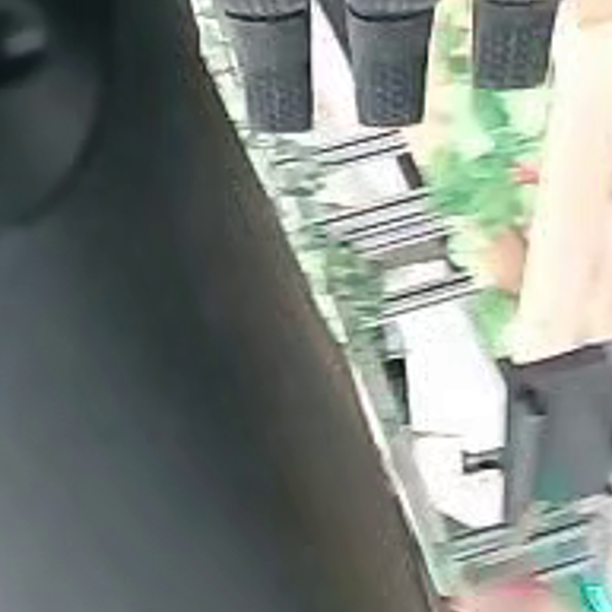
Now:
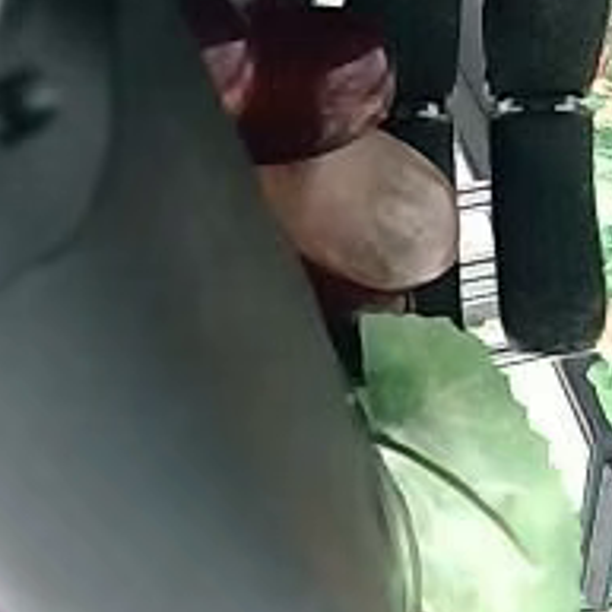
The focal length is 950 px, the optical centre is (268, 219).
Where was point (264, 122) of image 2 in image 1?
out of view
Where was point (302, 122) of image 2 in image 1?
out of view
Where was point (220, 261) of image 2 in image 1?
on the gripper
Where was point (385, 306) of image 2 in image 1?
out of view
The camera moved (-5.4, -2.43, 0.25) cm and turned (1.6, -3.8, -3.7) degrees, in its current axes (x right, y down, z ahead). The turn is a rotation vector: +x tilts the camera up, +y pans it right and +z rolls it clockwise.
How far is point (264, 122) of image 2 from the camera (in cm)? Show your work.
In image 1: out of view, so can't triangulate
Depth ≈ 11.3 cm
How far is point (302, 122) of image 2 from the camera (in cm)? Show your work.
In image 1: out of view, so can't triangulate
Depth ≈ 11.4 cm
